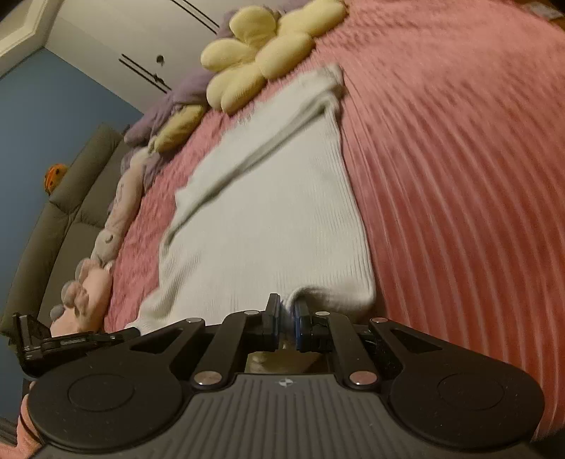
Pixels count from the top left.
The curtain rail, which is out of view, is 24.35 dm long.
Query: How far from the point at x=178, y=126 is the point at x=63, y=212? Give it in cm. Just the number.
Result: 115.6
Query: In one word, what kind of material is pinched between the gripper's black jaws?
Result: Fabric
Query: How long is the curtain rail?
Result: 24.35 dm
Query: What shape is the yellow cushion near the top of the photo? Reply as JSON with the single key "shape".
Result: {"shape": "flower"}
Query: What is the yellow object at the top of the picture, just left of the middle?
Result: It is a yellow flower-shaped cushion.
